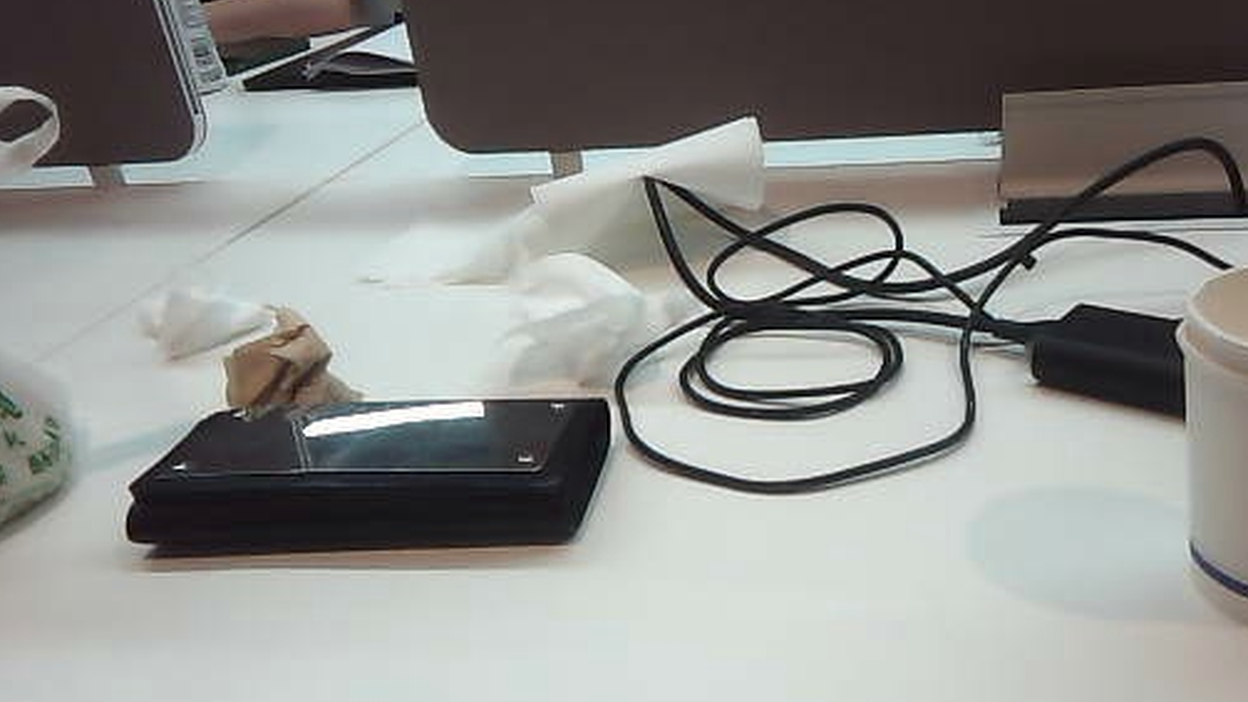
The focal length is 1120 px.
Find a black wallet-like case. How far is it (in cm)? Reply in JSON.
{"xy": [373, 475], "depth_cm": 42.7}
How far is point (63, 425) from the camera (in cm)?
50.3
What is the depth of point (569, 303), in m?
0.596
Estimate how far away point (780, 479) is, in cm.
44.7
